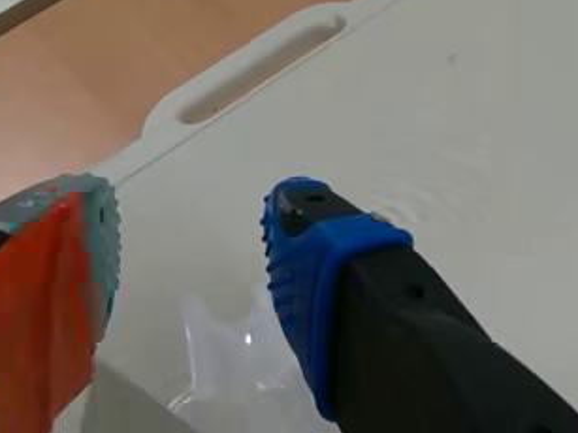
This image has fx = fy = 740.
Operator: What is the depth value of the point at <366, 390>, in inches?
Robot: about 3.8in
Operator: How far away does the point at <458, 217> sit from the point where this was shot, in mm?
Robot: about 315mm
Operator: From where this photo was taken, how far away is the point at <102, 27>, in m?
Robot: about 0.779m
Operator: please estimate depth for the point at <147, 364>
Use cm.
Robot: about 30.0cm
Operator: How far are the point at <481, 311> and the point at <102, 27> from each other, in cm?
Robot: about 61.0cm
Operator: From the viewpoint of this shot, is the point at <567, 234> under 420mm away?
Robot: yes
